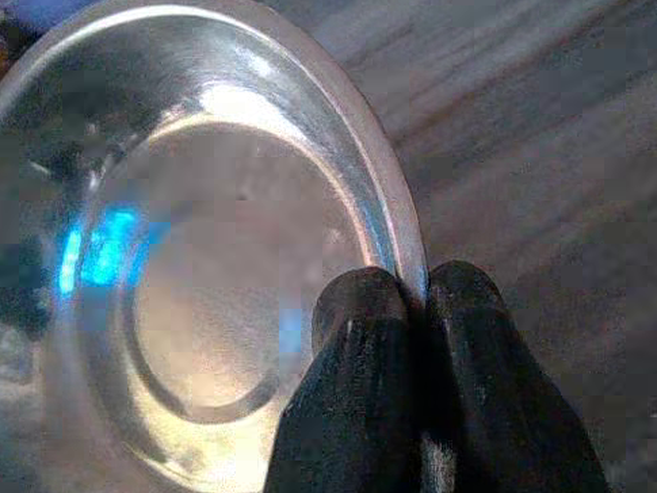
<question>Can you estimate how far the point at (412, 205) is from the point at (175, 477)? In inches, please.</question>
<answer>4.1 in</answer>
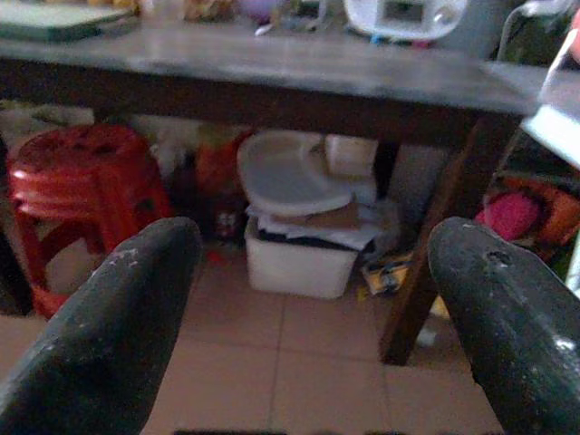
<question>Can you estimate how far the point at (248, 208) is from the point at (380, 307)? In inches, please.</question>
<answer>19.1 in</answer>
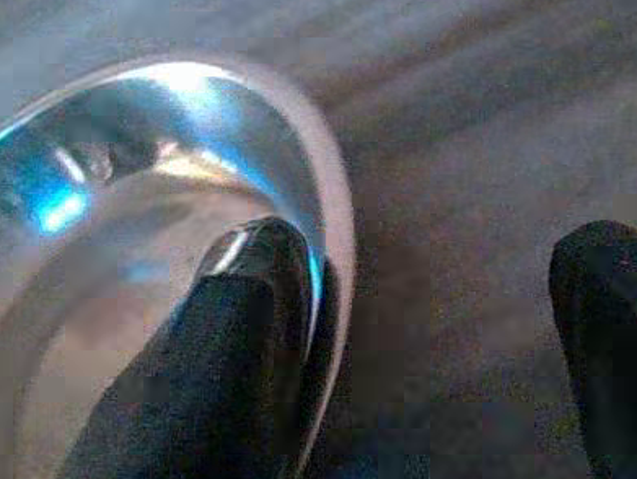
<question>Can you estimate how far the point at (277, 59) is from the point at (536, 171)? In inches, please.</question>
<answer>3.2 in</answer>
